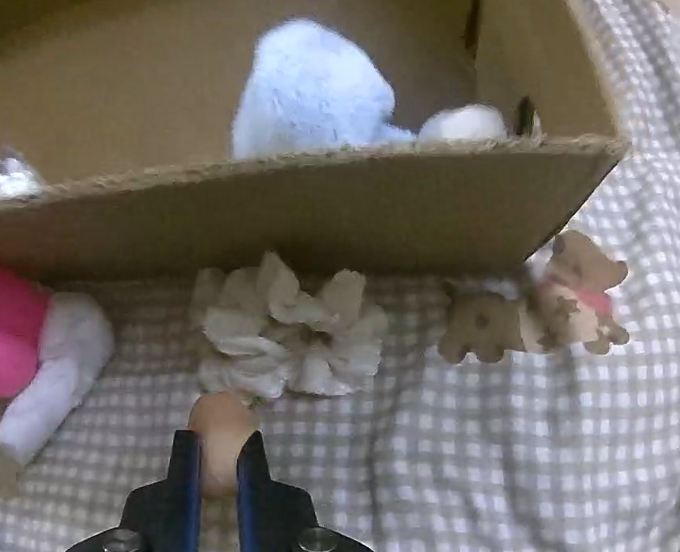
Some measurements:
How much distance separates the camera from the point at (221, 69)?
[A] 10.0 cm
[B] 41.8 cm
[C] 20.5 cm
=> [C]
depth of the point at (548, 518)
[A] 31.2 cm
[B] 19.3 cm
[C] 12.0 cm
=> [C]
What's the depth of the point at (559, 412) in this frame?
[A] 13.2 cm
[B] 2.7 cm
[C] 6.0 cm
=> [A]
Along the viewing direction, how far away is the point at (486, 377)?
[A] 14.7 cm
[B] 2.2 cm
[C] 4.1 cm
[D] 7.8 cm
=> [A]
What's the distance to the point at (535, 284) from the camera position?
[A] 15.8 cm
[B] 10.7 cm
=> [A]
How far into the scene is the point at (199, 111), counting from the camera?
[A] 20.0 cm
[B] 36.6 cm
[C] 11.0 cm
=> [A]
